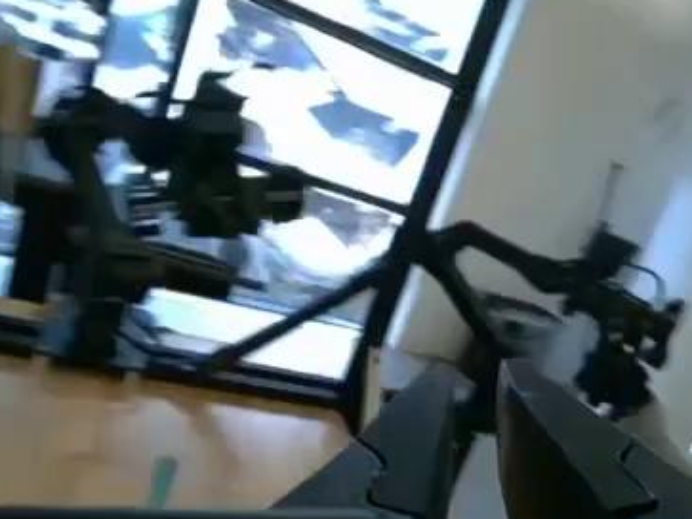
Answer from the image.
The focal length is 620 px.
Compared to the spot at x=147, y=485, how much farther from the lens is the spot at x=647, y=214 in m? 2.8 m
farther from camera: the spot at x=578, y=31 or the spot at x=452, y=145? the spot at x=578, y=31
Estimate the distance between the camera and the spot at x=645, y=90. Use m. 3.2 m
